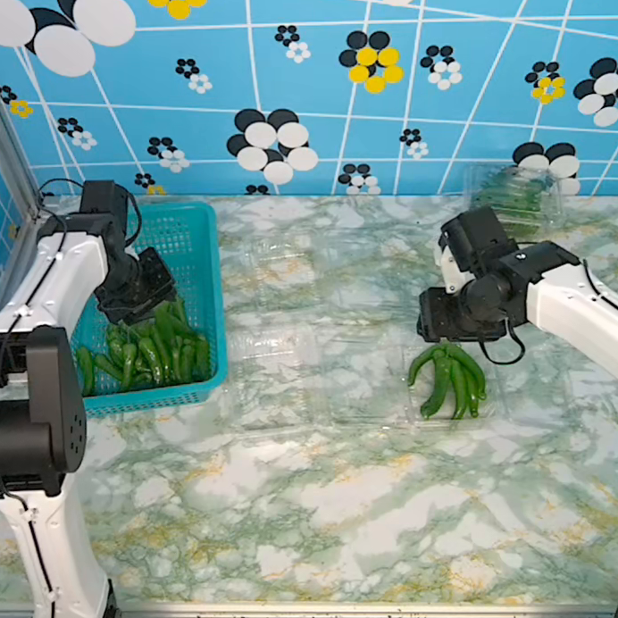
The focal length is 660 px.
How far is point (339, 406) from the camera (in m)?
0.968
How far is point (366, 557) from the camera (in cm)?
83.5
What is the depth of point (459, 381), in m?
0.960
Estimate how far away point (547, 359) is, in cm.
101.8
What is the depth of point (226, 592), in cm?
80.9
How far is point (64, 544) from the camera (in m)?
0.589
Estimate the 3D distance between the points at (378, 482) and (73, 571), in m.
0.429
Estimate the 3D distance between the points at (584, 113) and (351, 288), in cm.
49.4
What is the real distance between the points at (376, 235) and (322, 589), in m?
0.591
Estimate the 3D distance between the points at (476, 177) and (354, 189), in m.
0.228
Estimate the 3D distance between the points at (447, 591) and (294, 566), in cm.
19.2
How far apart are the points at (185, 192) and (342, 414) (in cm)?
53.0
